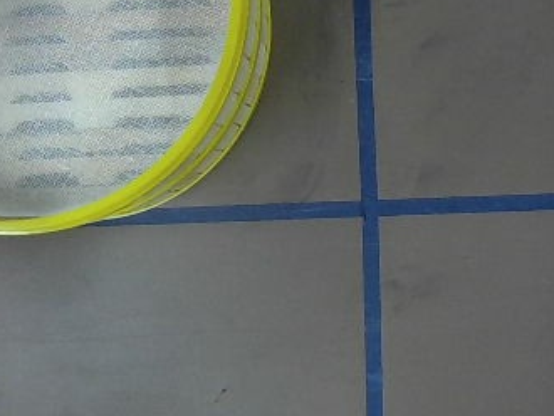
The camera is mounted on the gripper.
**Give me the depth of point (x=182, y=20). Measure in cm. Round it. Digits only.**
38

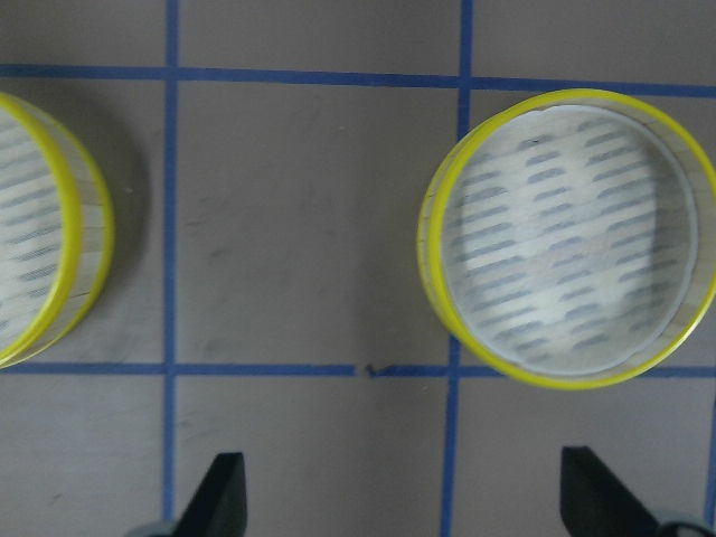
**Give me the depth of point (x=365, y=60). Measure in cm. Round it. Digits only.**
42

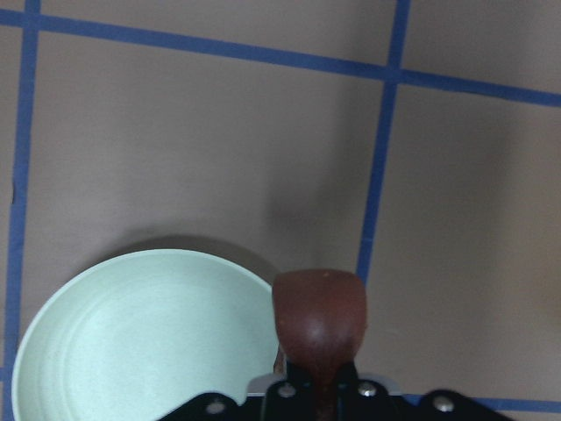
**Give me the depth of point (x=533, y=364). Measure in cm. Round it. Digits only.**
32

